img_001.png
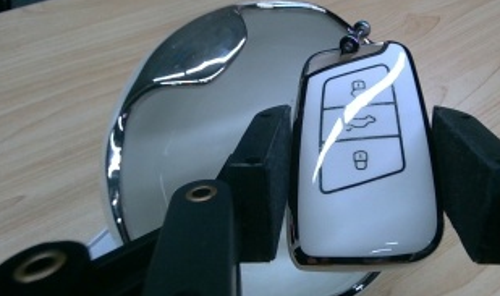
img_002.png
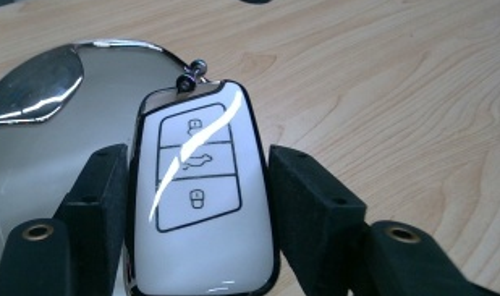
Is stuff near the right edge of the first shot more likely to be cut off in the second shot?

no

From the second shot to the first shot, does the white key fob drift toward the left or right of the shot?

right

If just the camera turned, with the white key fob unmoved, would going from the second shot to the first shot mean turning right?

no

